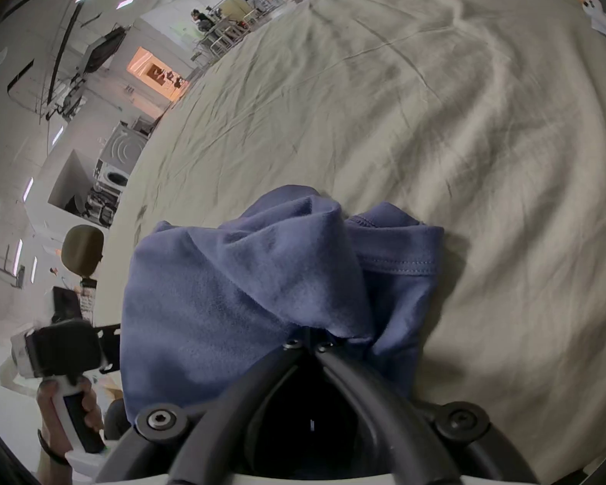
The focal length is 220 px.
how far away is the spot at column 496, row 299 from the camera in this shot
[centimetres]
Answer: 6.3 centimetres
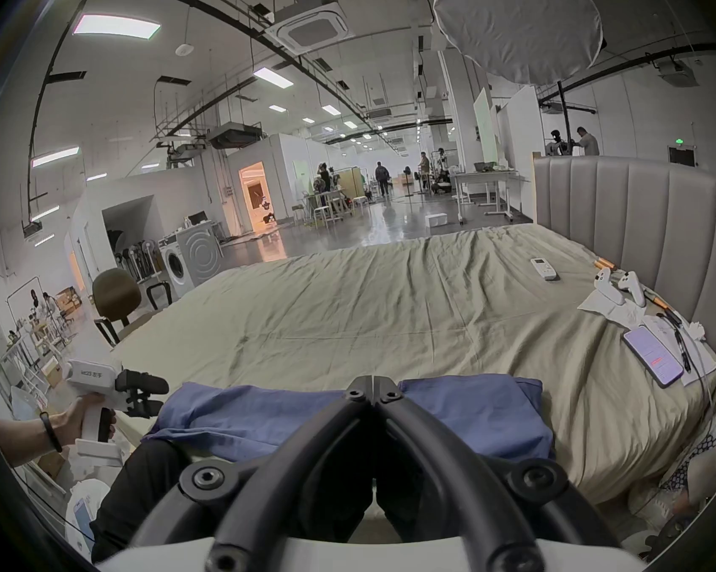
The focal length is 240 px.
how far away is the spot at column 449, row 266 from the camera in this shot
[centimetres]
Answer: 77.2 centimetres
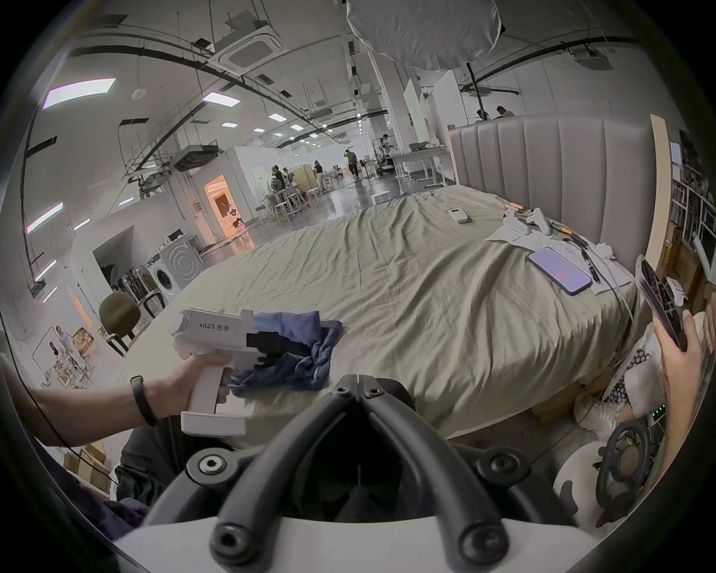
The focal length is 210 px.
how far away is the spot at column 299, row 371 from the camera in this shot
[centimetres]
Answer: 32.6 centimetres
